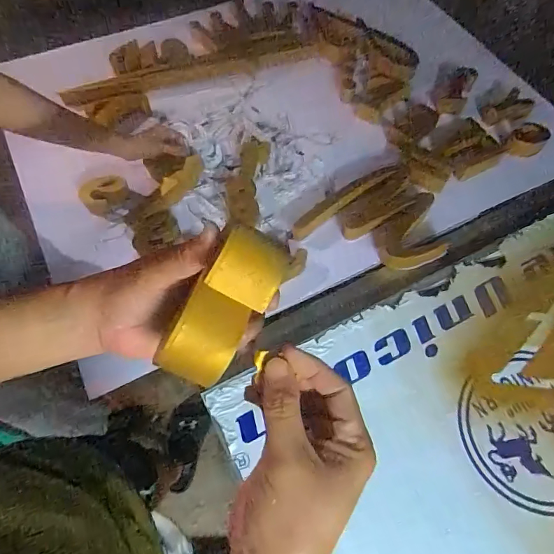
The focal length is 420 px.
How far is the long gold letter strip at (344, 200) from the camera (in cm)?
85.7
